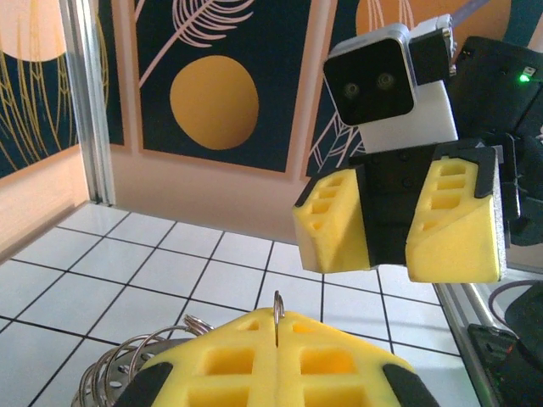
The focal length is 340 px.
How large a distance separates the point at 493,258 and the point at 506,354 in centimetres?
42.6

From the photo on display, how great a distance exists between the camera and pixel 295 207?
0.561 ft

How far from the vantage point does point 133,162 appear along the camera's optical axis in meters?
0.734

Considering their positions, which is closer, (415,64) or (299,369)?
(299,369)

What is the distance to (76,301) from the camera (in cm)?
47.2

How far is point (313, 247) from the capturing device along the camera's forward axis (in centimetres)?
14.3

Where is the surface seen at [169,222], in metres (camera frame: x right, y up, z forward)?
(-0.202, -0.035, 0.675)

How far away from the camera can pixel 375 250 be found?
199 mm

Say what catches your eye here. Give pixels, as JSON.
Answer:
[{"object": "thin split ring", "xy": [277, 308]}]

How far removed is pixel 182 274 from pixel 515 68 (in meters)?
0.492

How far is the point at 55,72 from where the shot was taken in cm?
59.2

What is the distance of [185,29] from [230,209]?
1.198 feet

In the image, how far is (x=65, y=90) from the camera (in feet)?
2.048

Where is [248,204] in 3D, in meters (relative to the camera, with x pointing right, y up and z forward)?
(-0.048, 0.001, 0.738)

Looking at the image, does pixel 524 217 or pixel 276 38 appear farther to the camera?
pixel 276 38

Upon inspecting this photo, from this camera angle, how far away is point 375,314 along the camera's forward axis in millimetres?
524

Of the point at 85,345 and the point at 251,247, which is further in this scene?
the point at 251,247

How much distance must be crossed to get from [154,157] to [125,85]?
15.2cm
